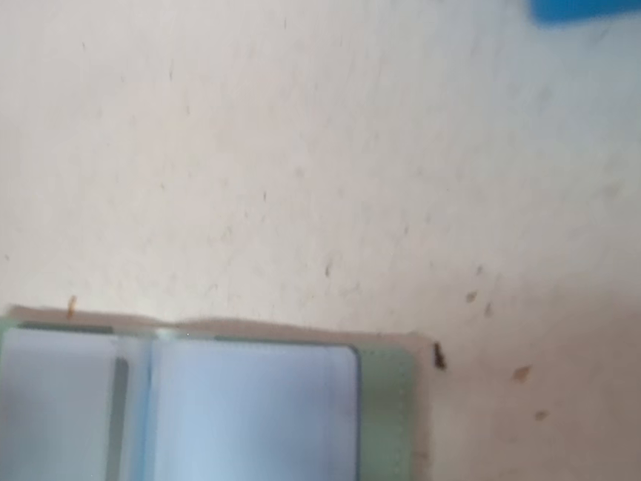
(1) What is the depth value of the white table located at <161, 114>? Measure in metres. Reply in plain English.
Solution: 0.181 metres.
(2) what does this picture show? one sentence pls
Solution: A blurry view of a pale, scuffed surface with an open green holder with clear pockets at the bottom left and a bit of something blue at the top right.
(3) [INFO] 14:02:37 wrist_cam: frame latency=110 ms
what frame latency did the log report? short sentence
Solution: The log reported a frame latency of 110 ms.
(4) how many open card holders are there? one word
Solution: One
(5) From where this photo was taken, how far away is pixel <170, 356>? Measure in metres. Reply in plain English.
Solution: About 0.146 metres from the camera.
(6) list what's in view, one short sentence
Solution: An open green holder with clear sleeves, part of a blue object, and a pale, marked surface.
